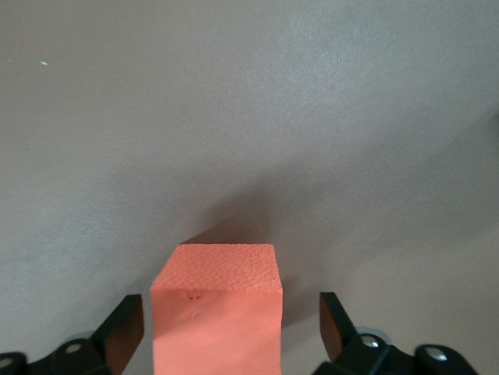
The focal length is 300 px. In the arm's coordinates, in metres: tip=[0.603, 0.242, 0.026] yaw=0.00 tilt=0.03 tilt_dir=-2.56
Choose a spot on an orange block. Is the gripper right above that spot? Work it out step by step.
Orange block: at (216, 308)
Going straight down, the gripper lands at: (231, 298)
Offset right in the picture ≈ -0.003 m
Offset up in the picture ≈ 0.012 m (as if seen from straight overhead; perspective puts the point's pixel below the landing spot)
Picture right, in the arm's axes = (cos(yaw), sin(yaw)) = (cos(0.00), sin(0.00)) = (1.000, 0.000)
Picture up, in the arm's axes = (-sin(yaw), cos(yaw)) = (0.000, 1.000)
Move = offset right × picture right + offset up × picture up = -0.003 × (1.000, 0.000) + 0.012 × (0.000, 1.000) = (-0.003, 0.012) m
Target = tip + move = (0.603, 0.242) + (-0.003, 0.012) = (0.600, 0.254) m
Distance to move = √((-0.003)² + 0.012²) = 0.012 m
Lined up (within 0.02 m)? 0.012 < 0.02, so yes
